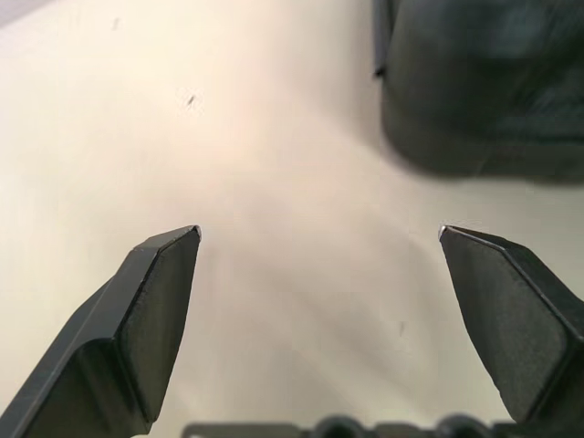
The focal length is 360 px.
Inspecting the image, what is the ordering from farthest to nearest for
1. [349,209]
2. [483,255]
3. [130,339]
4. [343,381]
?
1. [349,209]
2. [343,381]
3. [483,255]
4. [130,339]

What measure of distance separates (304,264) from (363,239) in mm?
23

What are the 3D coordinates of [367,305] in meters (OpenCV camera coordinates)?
(0.025, 0.027, 0.118)

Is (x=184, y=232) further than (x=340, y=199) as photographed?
No

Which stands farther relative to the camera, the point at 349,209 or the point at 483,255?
the point at 349,209

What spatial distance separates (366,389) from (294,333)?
0.088 ft

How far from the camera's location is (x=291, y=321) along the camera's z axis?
0.384 feet

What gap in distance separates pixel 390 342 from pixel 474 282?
0.121 ft

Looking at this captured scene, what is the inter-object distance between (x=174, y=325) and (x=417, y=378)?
0.231 feet

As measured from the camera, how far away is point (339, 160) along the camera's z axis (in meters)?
0.147

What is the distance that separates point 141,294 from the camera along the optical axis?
6.6 cm

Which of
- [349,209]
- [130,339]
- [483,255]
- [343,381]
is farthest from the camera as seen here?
[349,209]

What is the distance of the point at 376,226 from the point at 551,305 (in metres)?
0.071

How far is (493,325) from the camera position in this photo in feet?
0.251

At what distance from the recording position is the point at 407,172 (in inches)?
5.53

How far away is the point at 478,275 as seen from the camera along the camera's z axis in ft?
0.274

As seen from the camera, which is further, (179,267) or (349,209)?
(349,209)

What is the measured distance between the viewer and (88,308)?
63 mm

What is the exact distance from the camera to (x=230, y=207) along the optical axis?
5.53 inches

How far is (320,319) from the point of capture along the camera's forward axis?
11.7cm

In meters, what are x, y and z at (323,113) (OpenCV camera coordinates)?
(0.014, -0.047, 0.158)

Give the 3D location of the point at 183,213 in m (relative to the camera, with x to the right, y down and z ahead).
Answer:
(-0.042, -0.003, 0.141)

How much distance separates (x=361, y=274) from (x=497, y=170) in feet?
0.208
